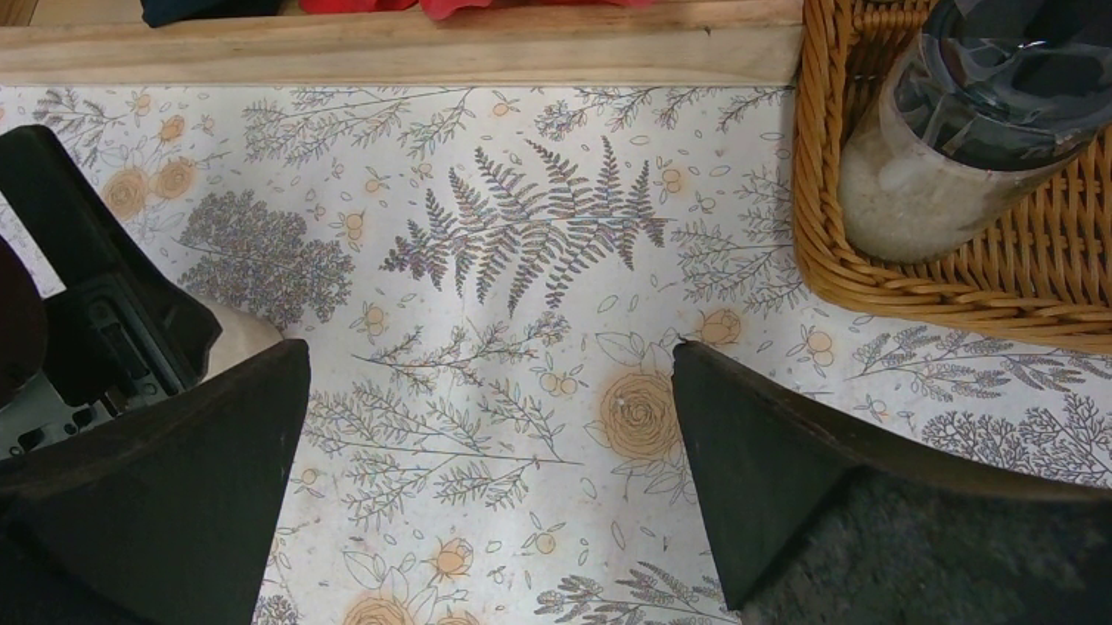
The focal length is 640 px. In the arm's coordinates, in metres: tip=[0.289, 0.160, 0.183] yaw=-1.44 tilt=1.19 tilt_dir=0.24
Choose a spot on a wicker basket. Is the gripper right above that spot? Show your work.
Wicker basket: pixel (1027, 301)
Going straight down, the gripper lands at: (589, 414)
Error right in the picture ≈ 0.166 m
Error up in the picture ≈ 0.032 m
Picture right, in the arm's axes = (cos(yaw), sin(yaw)) = (cos(-1.44), sin(-1.44)) = (0.130, -0.991)
Picture up, in the arm's axes = (-sin(yaw), cos(yaw)) = (0.991, 0.130)
Move = error right × picture right + error up × picture up = 0.166 × (0.130, -0.991) + 0.032 × (0.991, 0.130) = (0.053, -0.160) m
Target = tip + move = (0.289, 0.160) + (0.053, -0.160) = (0.342, 0.000) m
Distance to move = √(0.053² + (-0.160)²) = 0.169 m
Lined up (within 0.02 m)? 0.169 ≥ 0.02, so no
